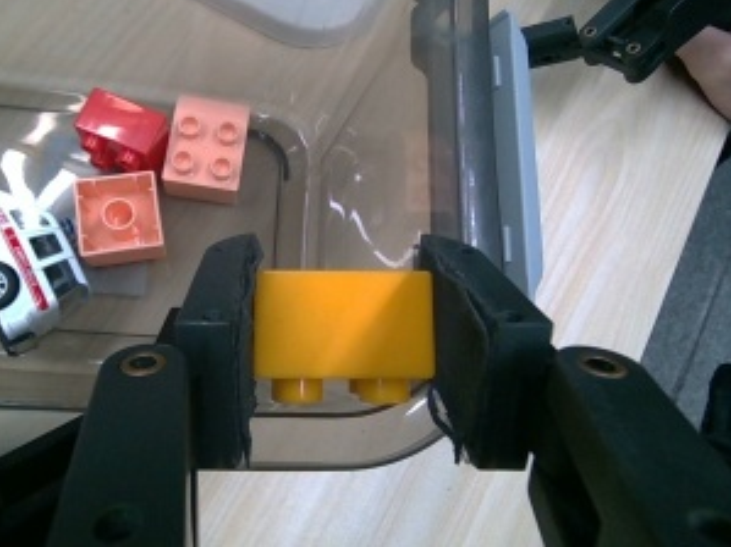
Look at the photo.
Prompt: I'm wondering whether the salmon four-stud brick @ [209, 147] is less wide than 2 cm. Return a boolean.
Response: False

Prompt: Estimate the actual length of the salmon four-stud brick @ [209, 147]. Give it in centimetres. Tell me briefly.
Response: About 4.4 cm, I think.

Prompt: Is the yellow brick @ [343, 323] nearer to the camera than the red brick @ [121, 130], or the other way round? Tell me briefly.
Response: The yellow brick, by the look of it.

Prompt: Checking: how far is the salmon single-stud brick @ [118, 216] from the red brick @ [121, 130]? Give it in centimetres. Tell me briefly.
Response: They're about 3.4 cm apart.

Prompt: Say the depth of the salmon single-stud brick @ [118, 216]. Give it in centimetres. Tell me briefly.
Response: It's about 21.2 cm away.

